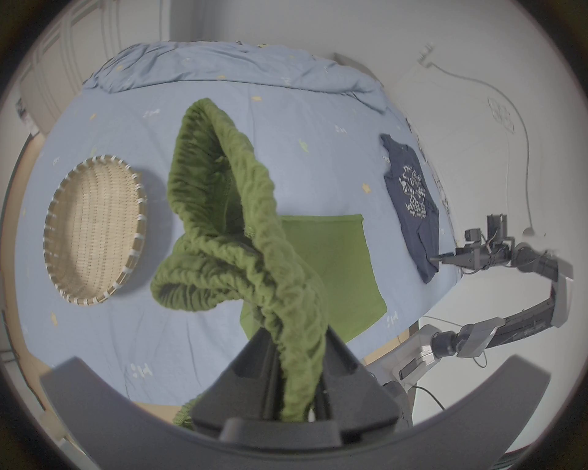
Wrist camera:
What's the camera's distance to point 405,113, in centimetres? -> 80.3 cm
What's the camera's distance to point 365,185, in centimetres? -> 45.6 cm
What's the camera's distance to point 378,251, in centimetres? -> 41.0 cm
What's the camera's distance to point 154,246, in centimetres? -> 23.8 cm
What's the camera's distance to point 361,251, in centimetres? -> 37.3 cm
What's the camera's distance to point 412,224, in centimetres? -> 47.9 cm
